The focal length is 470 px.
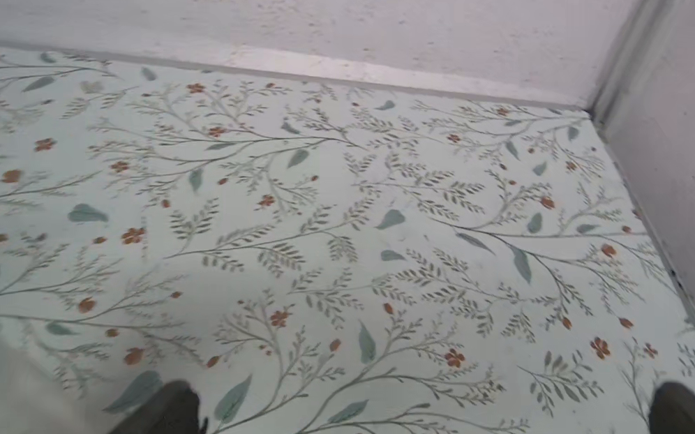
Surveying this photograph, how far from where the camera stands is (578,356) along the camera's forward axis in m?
0.38

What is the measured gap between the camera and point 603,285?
41.8cm

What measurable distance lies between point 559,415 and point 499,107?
35.6 cm

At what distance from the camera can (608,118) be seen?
1.977 ft

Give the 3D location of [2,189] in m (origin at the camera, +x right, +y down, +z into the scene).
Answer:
(-0.288, -0.027, 0.456)

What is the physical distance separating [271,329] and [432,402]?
131mm

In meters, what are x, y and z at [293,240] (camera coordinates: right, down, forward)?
(-0.044, 0.016, 0.437)

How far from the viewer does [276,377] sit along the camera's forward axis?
36.6 centimetres

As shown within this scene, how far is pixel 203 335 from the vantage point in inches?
15.11

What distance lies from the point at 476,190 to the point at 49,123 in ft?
1.42

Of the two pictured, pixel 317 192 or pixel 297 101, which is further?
pixel 297 101

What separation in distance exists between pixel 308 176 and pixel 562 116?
345mm

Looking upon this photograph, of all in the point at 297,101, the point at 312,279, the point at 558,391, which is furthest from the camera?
the point at 297,101

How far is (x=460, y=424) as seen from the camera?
34.8 cm

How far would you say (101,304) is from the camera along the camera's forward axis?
0.40m

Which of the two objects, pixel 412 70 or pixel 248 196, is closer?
pixel 248 196

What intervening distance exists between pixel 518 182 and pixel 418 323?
0.20 m

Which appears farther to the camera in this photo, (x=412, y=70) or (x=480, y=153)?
(x=412, y=70)

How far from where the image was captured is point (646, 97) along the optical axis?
532mm

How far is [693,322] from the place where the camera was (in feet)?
1.33

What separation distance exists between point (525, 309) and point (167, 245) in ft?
1.01

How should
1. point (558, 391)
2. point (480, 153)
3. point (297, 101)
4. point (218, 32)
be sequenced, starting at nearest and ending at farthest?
point (558, 391), point (480, 153), point (297, 101), point (218, 32)

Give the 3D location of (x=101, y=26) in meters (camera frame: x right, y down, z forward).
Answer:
(-0.292, -0.219, 0.600)
